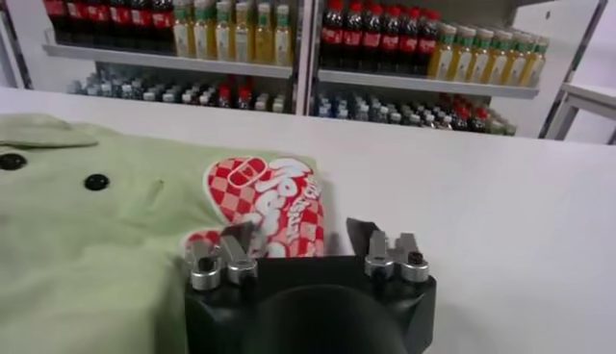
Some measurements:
Q1. Give the 3D distance separating the point at (417,173) and the point at (26,18).
A1. 145 cm

Q2. Please estimate how far the point at (87,52) lies from the point at (513,82).
A2. 161 cm

Q3. For this image, determine the depth of the point at (417,173).
A3. 35 cm

